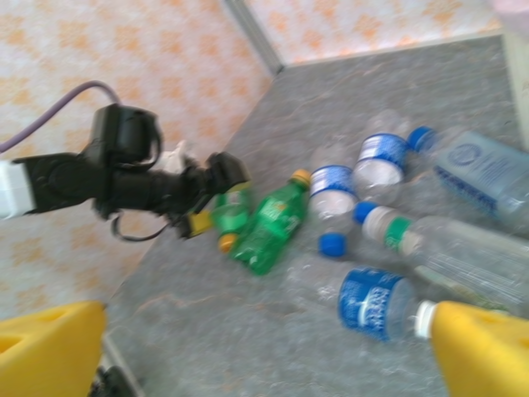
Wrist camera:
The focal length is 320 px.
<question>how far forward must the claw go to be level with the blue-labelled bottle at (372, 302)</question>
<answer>To be level with the blue-labelled bottle at (372, 302), the gripper must still advance 0.147 metres.</answer>
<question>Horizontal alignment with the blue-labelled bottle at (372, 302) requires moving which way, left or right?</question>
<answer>In this image, the blue-labelled bottle at (372, 302) sits on the gripper's right.</answer>
